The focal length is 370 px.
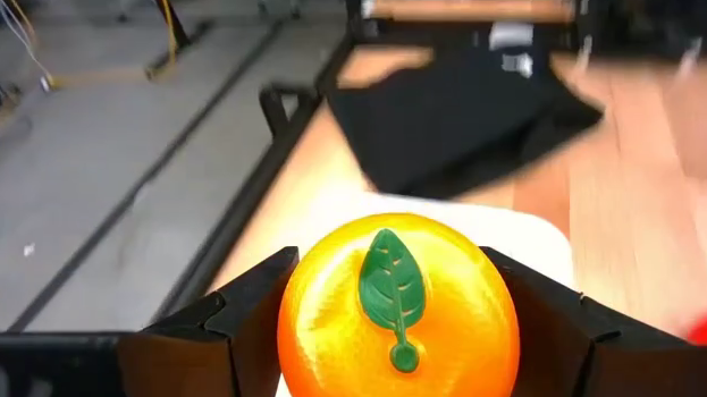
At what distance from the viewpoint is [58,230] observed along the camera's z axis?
5.242ft

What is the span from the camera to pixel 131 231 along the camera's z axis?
1.542 metres

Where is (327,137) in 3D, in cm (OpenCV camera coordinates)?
(-3.1, -7.2, 43.5)

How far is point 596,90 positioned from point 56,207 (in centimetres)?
210.8

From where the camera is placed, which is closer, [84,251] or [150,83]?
[84,251]

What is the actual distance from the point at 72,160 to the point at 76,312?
987 mm

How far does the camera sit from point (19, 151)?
2.050 metres

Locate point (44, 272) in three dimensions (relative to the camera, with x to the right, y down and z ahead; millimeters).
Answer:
(-1235, 298, 1457)

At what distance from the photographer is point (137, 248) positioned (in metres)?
1.477

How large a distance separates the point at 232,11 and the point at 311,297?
340.3 centimetres

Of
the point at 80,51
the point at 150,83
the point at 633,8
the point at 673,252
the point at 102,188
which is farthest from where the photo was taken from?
the point at 80,51

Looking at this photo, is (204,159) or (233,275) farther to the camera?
(204,159)

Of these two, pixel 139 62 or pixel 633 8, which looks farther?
pixel 139 62

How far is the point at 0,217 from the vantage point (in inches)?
66.99

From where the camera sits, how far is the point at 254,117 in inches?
77.00

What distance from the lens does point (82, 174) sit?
1.834 m

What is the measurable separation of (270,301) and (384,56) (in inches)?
20.45

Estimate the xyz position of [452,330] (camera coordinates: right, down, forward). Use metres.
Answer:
(0.018, 0.024, 0.068)

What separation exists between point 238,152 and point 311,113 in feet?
4.669

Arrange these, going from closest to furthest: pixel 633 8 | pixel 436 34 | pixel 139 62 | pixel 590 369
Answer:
pixel 590 369, pixel 633 8, pixel 436 34, pixel 139 62

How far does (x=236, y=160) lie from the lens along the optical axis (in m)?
1.749

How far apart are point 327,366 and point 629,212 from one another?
1.132 ft

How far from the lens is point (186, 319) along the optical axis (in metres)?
0.062
